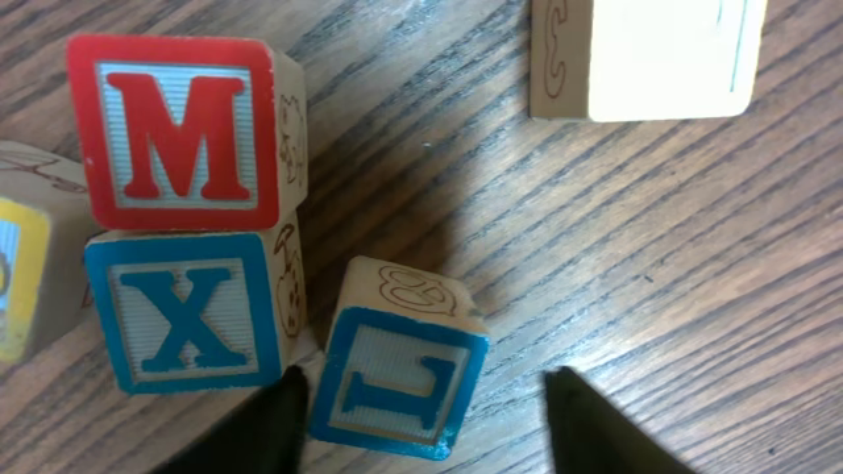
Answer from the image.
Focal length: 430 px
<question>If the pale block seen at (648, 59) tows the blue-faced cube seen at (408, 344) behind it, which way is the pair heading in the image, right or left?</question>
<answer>right</answer>
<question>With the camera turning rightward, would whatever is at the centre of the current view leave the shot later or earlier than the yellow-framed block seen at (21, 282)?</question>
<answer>later</answer>
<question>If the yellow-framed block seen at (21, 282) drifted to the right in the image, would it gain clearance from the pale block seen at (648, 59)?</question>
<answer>no</answer>
